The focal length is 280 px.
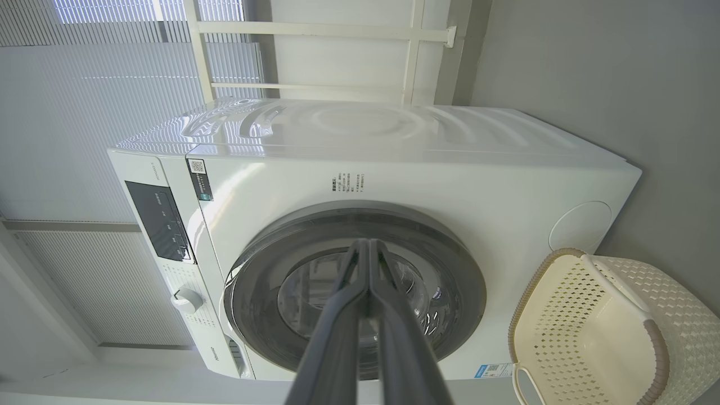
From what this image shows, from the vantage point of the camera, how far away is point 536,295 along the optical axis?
0.49m

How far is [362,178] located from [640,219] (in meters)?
0.43

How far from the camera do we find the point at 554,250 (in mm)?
459

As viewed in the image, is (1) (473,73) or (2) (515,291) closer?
(2) (515,291)

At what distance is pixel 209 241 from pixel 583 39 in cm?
78.3

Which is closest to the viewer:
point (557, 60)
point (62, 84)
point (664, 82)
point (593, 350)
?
point (664, 82)

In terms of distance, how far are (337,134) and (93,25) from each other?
1007mm

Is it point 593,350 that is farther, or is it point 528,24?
point 528,24

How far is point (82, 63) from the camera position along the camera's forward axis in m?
0.87

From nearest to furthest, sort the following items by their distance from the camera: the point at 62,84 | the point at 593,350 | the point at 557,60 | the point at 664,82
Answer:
the point at 664,82 < the point at 593,350 < the point at 557,60 < the point at 62,84

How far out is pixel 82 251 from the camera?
1190 mm

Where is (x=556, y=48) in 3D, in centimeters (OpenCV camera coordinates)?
(43.6, -34.4, 59.1)

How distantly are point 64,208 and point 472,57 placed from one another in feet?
5.68

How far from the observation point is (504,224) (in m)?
0.43

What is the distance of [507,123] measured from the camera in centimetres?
53.5

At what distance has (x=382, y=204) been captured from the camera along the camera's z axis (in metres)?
0.39

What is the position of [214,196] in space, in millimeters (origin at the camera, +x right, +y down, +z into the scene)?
(-208, -9, 394)

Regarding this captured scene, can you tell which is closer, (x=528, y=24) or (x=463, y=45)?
(x=528, y=24)

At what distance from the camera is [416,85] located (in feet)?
3.52

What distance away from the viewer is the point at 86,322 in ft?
4.66

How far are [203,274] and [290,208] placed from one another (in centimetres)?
22.1

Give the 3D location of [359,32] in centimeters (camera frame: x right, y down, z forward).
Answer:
(0.1, -56.1, 89.5)

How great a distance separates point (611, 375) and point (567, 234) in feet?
0.85
